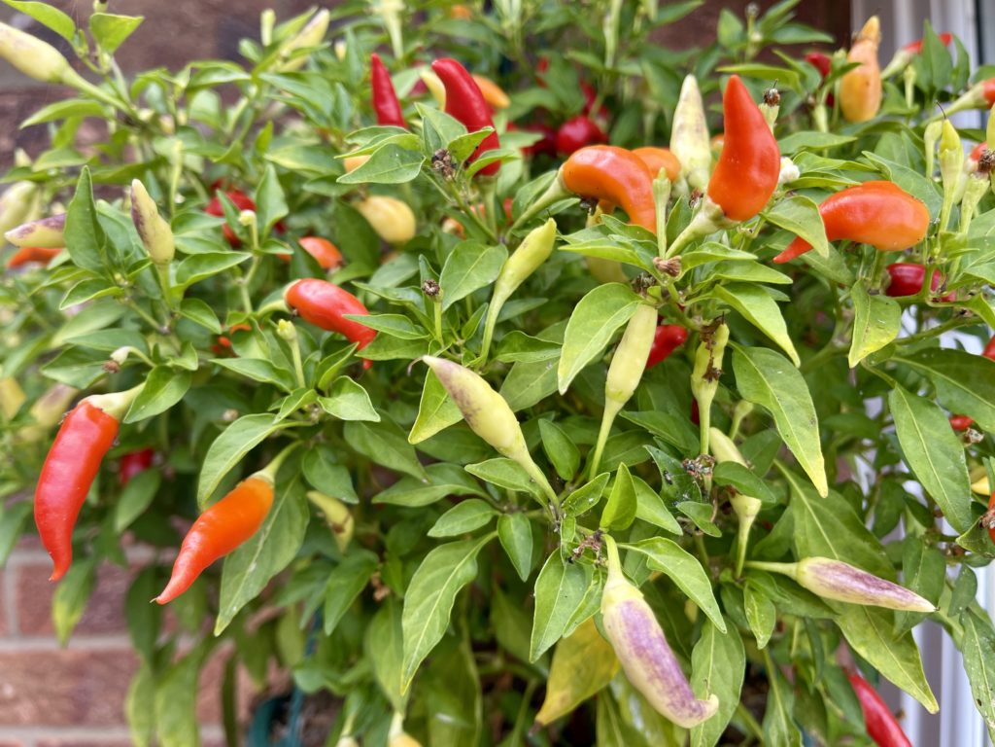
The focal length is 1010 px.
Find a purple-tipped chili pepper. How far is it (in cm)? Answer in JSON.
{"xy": [647, 651], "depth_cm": 28.1}
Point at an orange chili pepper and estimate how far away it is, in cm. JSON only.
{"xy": [870, 219], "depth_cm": 32.1}
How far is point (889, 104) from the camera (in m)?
0.447
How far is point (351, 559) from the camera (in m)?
0.409
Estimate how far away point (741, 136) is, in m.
0.299
